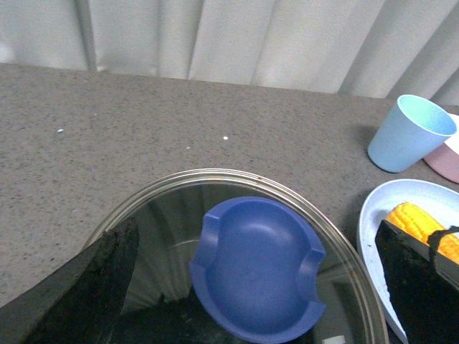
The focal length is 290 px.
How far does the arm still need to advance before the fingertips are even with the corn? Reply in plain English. 15 cm along the approach axis.
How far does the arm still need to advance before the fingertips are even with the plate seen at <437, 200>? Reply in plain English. 21 cm along the approach axis.
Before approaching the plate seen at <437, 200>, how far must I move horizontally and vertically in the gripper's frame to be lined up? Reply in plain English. Go 25 cm to the right and 13 cm down.
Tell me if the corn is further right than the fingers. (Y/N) Y
